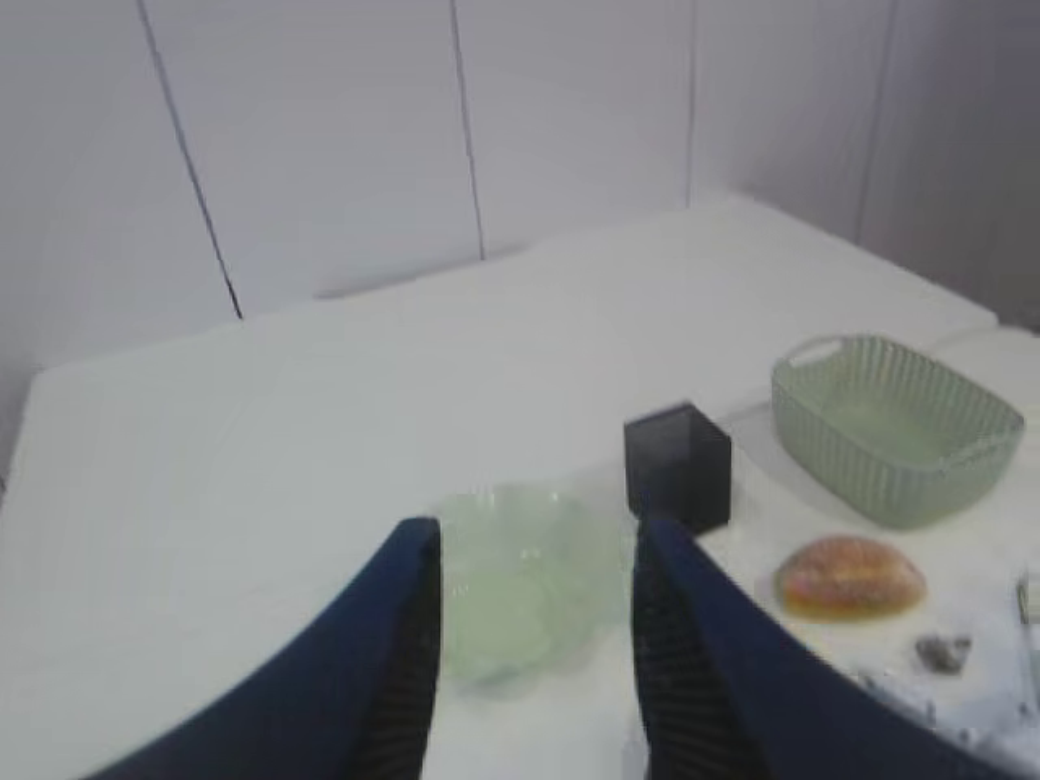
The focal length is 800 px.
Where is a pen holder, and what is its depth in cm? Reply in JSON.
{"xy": [678, 468], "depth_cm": 69.8}
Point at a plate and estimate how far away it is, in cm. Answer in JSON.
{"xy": [522, 582], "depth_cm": 72.0}
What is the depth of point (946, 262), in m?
1.76
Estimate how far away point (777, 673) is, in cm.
7.8
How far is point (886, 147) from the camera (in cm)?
151.3
